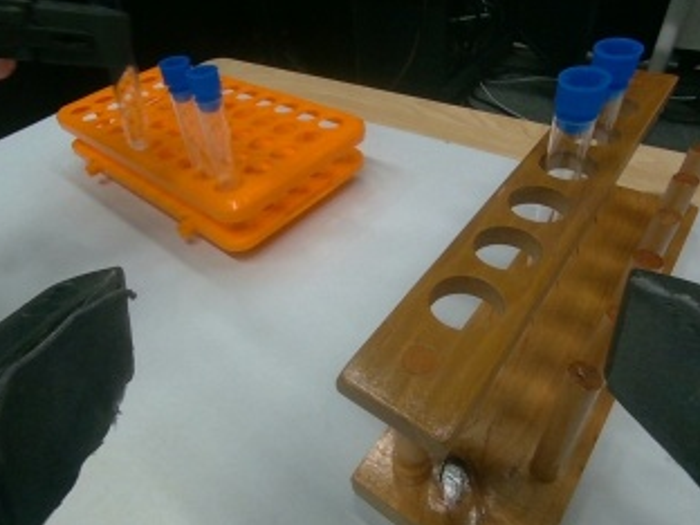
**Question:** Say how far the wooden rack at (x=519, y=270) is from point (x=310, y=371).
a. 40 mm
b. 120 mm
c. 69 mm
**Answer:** b

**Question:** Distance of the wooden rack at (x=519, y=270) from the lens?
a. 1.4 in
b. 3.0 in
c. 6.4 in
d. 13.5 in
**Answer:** c

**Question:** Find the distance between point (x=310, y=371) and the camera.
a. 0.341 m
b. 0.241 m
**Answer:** b

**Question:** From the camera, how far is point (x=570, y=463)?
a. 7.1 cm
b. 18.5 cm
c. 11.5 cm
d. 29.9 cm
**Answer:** b

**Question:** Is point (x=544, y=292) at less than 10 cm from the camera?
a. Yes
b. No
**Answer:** b

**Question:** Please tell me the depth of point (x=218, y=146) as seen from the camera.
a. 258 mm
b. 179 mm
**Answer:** a

